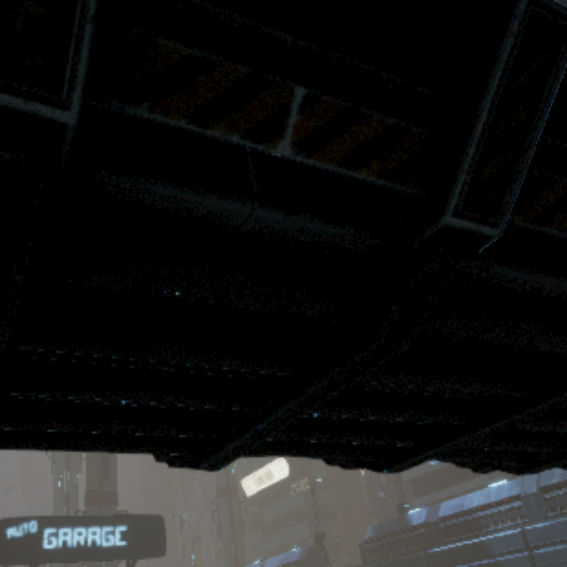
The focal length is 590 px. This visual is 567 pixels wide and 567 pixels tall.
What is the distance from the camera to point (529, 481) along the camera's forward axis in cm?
2608

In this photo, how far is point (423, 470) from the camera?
42.6m

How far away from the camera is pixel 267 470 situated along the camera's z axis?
62.8 metres

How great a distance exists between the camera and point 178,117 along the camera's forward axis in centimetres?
145

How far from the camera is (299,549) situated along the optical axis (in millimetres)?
39269

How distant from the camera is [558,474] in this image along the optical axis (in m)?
24.8

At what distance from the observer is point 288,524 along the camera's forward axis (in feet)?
202

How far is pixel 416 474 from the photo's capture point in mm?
43166

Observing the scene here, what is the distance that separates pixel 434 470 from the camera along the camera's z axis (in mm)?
42138
